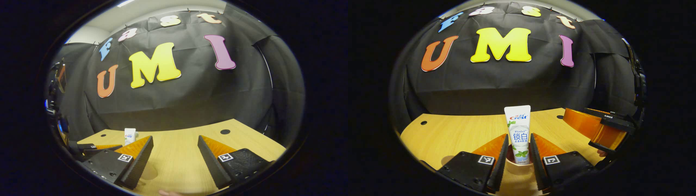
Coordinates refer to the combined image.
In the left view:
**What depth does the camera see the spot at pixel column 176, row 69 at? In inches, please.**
19.7in.

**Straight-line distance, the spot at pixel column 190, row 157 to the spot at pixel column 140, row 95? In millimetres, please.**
488mm.

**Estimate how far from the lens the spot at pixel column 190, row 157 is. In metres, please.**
0.250m.

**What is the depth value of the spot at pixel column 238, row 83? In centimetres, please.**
41.8cm.

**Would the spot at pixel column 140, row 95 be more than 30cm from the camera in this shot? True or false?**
True.

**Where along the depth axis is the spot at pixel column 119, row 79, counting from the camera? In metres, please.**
0.569m.

